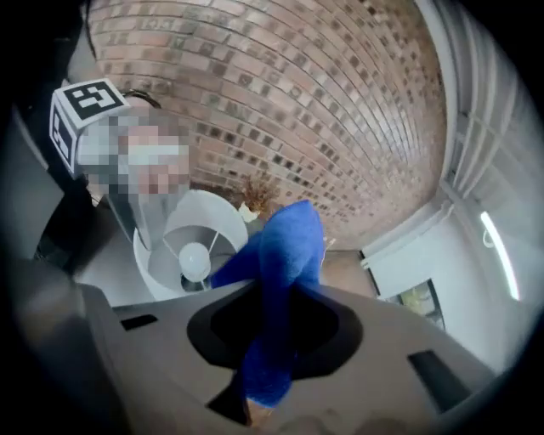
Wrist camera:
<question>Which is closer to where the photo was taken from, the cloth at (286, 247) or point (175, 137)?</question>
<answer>cloth at (286, 247)</answer>
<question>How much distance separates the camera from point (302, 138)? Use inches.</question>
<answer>22.7</answer>
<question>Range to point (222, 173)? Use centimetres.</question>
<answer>65.1</answer>
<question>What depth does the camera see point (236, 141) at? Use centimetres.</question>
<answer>53.5</answer>
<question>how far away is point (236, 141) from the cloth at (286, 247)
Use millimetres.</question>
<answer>598</answer>
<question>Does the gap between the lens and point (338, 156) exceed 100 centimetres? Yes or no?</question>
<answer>No</answer>
